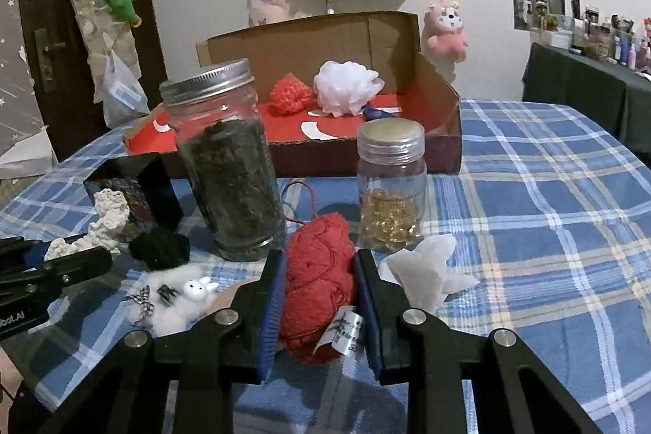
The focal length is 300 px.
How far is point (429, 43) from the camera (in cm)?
108.4
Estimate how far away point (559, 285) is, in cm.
13.6
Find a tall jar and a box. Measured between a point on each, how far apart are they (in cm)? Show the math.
Tall jar: pixel (215, 119), depth ≈ 15.5 cm
Box: pixel (381, 42), depth ≈ 44.1 cm
Gap across the image ≈ 24.6 cm
Depth gap = 44.1 - 15.5 = 28.6 cm
Distance = √(gap across the image² + depth gap²) = √(24.6² + 28.6²) = 37.7 cm
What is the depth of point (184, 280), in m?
0.178
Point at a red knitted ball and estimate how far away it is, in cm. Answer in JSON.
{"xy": [321, 283], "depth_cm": 11.1}
